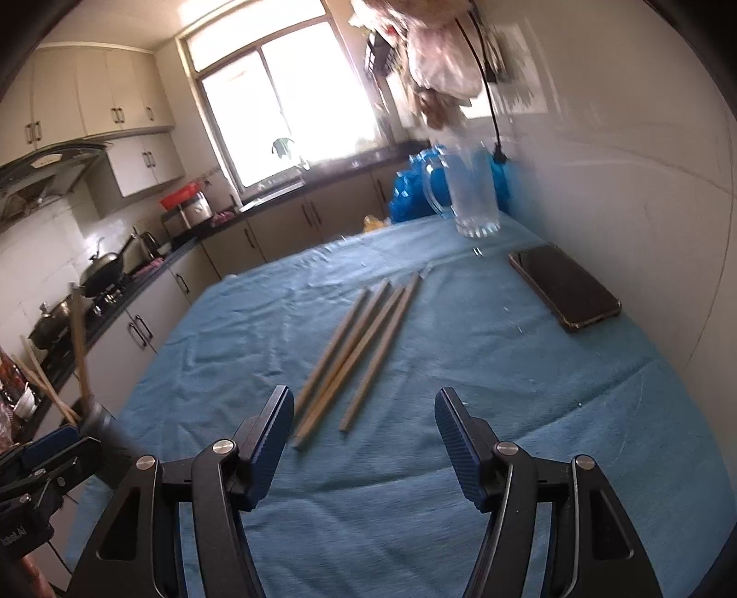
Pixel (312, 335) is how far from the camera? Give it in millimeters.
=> 334 millimeters
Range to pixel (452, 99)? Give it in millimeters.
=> 663 millimeters
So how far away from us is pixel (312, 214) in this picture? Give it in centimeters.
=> 141.3 centimeters
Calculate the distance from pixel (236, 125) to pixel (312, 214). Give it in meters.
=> 1.132 meters
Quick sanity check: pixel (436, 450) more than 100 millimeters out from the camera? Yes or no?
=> yes
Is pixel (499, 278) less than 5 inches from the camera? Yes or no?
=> no
